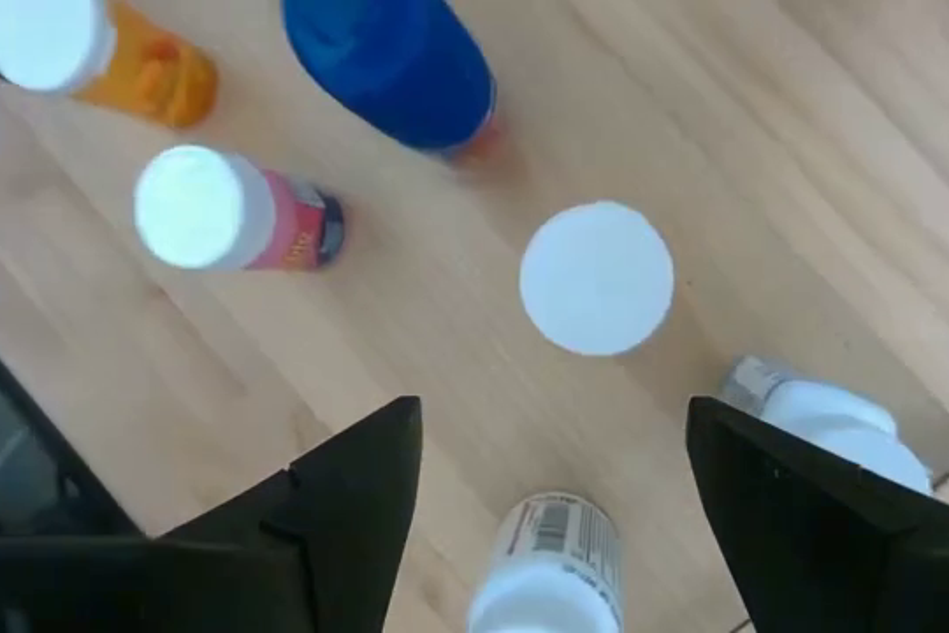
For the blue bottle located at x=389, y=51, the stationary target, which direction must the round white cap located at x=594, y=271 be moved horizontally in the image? Left
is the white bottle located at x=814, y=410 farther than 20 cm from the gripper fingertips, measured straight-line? No
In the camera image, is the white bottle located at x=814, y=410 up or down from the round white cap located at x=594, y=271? Down
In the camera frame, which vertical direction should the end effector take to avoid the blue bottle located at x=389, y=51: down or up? Down
